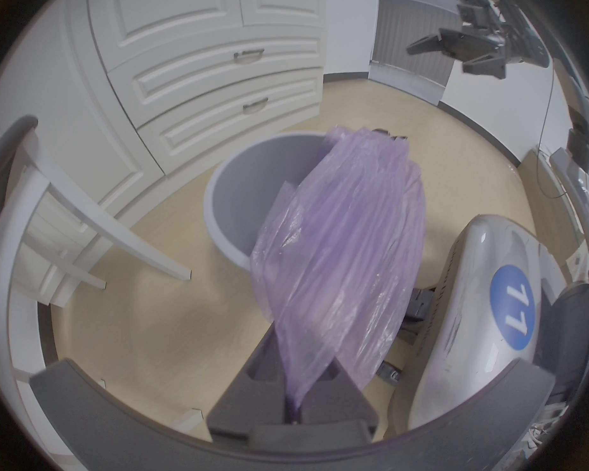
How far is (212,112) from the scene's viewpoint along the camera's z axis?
0.41m

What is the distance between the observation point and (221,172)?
0.611 feet

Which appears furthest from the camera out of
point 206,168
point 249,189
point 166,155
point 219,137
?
point 206,168

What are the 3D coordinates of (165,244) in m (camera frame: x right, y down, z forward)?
(-0.383, 0.028, 0.408)

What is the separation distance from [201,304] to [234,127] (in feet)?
1.91

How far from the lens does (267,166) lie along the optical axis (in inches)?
9.85

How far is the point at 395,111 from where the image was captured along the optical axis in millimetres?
890

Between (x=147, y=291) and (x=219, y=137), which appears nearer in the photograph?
(x=147, y=291)

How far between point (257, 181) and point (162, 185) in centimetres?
44.8

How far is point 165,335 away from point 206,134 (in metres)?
0.60

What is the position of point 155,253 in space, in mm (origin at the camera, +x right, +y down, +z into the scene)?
(-264, 35, 254)

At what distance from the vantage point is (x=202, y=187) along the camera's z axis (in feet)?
1.68

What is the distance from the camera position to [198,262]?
1.254 feet

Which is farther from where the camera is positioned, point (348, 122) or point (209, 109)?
point (348, 122)

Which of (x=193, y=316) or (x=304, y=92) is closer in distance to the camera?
(x=193, y=316)

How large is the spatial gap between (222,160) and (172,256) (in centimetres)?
40.3

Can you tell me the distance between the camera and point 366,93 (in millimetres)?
1082

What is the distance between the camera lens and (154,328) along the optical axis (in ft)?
0.96

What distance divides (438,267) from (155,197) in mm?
904

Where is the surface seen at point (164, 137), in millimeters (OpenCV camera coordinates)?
(-384, -290, 358)

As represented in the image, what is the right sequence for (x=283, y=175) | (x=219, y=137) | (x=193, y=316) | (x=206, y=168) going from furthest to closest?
1. (x=206, y=168)
2. (x=219, y=137)
3. (x=193, y=316)
4. (x=283, y=175)

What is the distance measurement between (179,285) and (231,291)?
146mm

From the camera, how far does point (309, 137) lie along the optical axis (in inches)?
9.05
